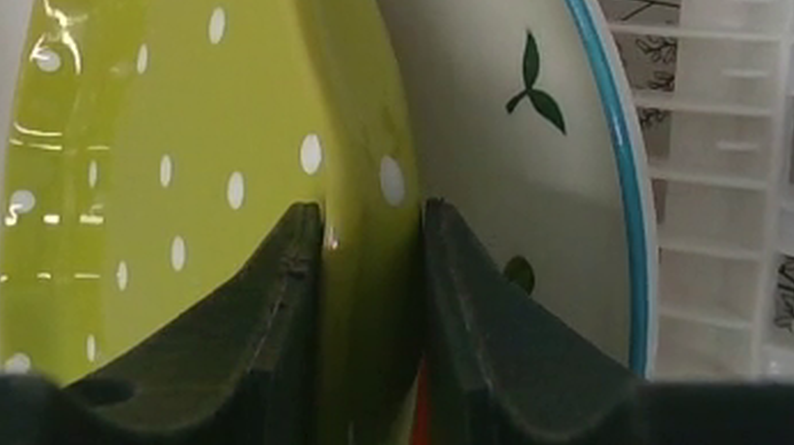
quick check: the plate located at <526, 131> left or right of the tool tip right
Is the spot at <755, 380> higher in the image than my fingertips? no
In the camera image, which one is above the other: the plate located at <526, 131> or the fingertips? the plate located at <526, 131>
